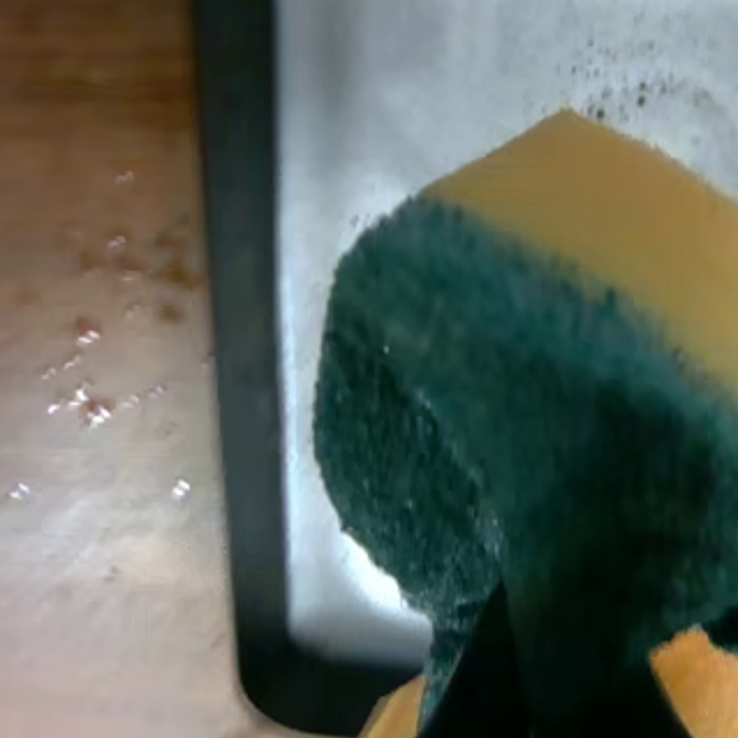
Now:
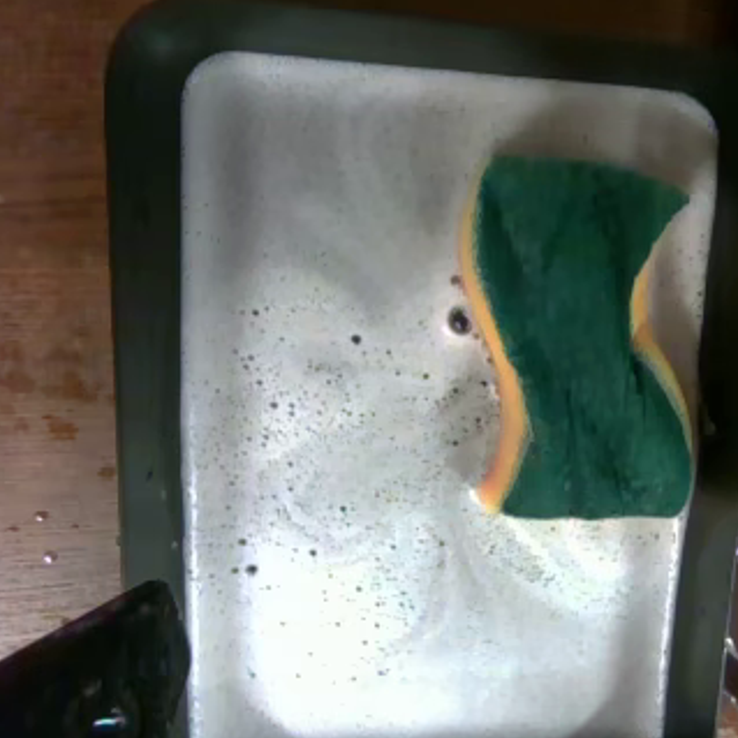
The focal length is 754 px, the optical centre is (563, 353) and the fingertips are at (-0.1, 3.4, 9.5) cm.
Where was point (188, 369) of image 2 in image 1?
[286, 265]
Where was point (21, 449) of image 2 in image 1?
[135, 328]
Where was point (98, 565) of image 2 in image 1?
[204, 444]
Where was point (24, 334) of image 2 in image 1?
[132, 218]
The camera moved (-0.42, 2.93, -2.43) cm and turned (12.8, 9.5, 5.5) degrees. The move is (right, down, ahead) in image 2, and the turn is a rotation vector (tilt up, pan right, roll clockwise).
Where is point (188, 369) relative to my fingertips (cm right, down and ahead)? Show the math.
Same point in image 1: (286, 265)
Lens distortion: small
With the camera's turn undone = (286, 265) rotated by (-12.8, -9.5, -5.5) degrees = (133, 470)
Parallax in y = 470 − 369 = 101 px
Pixels from centre = 470 − 353 = 117 px
Depth = (focal length × move down − pixels from centre × move ahead) ÷ parallax = (754 × 2.93 − 117 × (-2.43)) ÷ 101 = (2209.22 − (-284.31)) ÷ 101 = 2493.53 ÷ 101 = 24.7 cm
Right of the camera = (x − centre x) × depth ÷ focal length = (188 − 563) × 24.7 ÷ 754 = -12.3 cm
Down from the camera = (y − centre y) × depth ÷ focal length = (369 − 353) × 24.7 ÷ 754 = 0.5 cm
Offset = (right, down, depth) − fingertips = (-12.3, 0.5, 24.7) − (-0.1, 3.4, 9.5) = (-12.2, -2.9, 15.2) cm
If I closed now, would that point be between the fingertips? no
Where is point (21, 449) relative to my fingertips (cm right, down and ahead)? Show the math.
Same point in image 1: (135, 328)
Lens distortion: small
With the camera's turn undone = (135, 328) rotated by (-12.8, -9.5, -5.5) degrees = (-56, 560)
Parallax in y = 560 − 449 = 111 px
Pixels from centre = 560 − 353 = 207 px
Depth = (focal length × move down − pixels from centre × move ahead) ÷ parallax = (754 × 2.93 − 207 × (-2.43)) ÷ 111 = (2209.22 − (-503.01)) ÷ 111 = 2712.23 ÷ 111 = 24.4 cm
Right of the camera ≈ -17.8 cm
Down from the camera ≈ 3.2 cm
Offset = (right, down, depth) − fingertips = (-17.8, 3.2, 24.4) − (-0.1, 3.4, 9.5) = (-17.7, -0.2, 14.9) cm
If I closed now, would that point be between the fingertips? no
